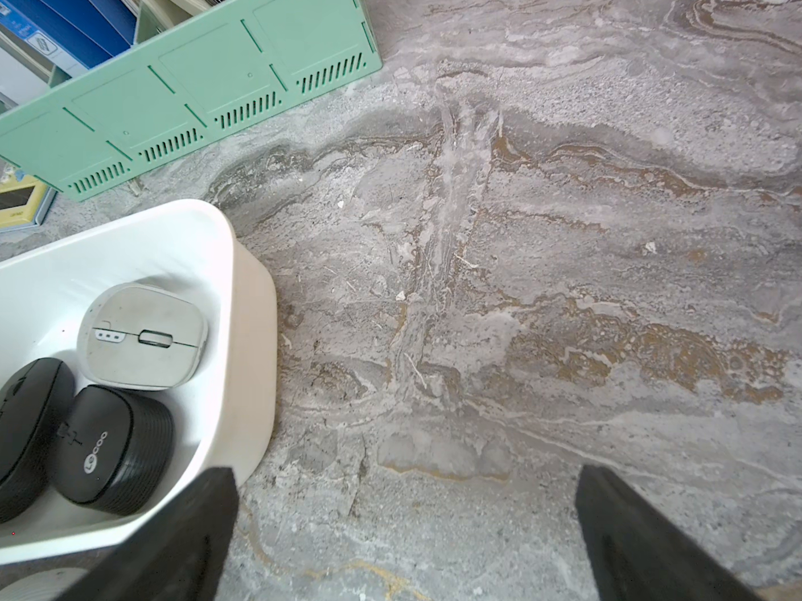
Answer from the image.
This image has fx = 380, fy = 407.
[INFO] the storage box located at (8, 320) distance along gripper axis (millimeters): 174
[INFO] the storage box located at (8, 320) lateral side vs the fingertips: left
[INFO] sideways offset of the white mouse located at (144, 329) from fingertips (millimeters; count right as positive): -171
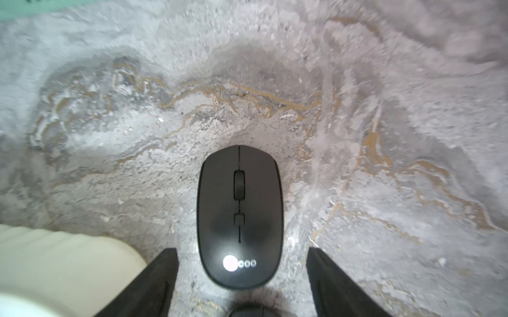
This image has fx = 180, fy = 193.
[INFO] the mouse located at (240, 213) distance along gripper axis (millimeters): 25
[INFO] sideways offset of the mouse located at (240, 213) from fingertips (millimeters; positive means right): -3
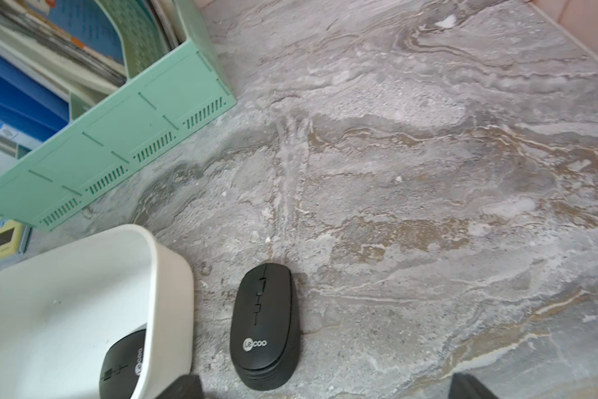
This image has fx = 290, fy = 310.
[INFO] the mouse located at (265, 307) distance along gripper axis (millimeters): 129
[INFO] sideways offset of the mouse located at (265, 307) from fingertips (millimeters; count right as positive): -55
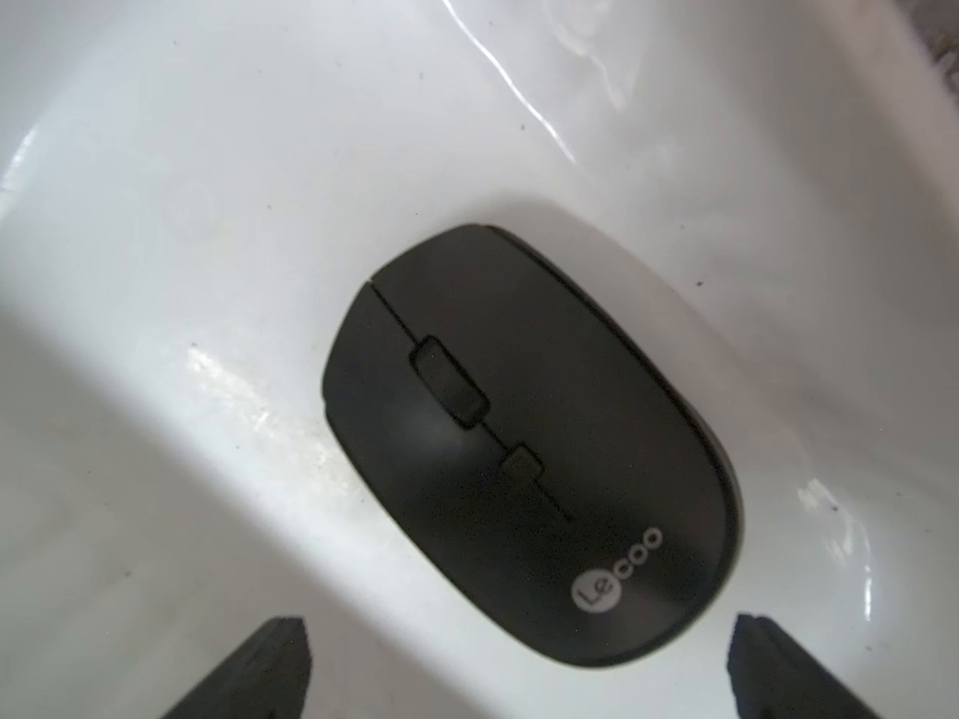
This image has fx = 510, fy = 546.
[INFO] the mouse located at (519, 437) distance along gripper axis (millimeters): 21
